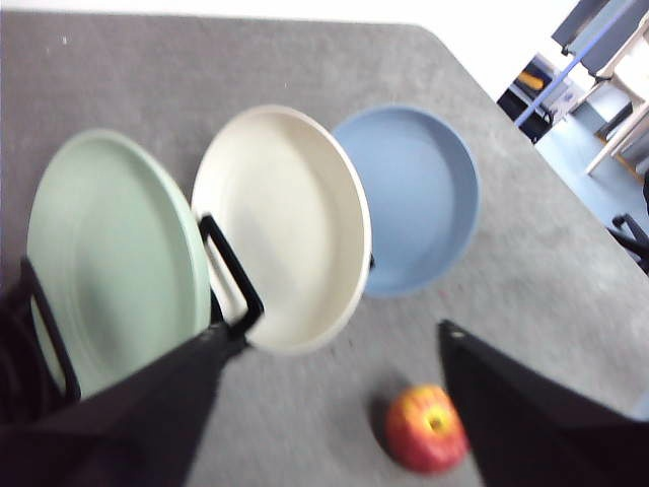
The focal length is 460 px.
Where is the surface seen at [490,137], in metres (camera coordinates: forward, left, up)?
(0.857, -0.293, 0.199)

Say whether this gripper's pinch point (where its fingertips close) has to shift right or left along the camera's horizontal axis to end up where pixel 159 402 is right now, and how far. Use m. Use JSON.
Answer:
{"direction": "left", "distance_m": 0.034}

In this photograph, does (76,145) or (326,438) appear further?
(326,438)

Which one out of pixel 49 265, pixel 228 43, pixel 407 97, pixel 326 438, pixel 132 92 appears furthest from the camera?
pixel 407 97

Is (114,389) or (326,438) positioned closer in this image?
(114,389)

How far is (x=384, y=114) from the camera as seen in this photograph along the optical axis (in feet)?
1.60

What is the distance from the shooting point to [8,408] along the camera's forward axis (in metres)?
0.32

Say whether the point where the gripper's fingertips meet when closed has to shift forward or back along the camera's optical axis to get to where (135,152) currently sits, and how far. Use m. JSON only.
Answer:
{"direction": "forward", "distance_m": 0.170}

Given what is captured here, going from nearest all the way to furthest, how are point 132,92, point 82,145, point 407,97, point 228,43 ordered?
point 82,145
point 132,92
point 228,43
point 407,97

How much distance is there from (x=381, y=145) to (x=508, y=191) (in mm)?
368

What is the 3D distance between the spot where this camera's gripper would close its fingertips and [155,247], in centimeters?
22.4

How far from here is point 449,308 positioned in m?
0.58

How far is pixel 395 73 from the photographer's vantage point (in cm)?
84.4

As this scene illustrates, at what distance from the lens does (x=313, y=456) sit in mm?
408

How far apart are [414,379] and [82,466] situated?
18.18 inches

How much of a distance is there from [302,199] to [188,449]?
0.30 meters

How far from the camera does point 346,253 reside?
356 millimetres

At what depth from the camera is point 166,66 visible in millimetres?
610

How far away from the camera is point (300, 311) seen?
390 mm

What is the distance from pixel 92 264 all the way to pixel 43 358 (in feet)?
0.25

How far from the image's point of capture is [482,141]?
0.84 m

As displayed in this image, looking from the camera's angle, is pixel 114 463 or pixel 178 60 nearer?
pixel 114 463

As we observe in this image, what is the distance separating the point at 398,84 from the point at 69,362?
0.70m

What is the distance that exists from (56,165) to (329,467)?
0.33 metres

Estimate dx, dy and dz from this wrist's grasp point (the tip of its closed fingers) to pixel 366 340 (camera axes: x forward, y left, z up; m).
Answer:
(0.368, -0.037, -0.078)

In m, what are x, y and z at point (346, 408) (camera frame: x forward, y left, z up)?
(0.447, -0.014, -0.159)

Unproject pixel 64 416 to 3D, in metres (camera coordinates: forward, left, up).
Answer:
(0.083, 0.048, -0.031)
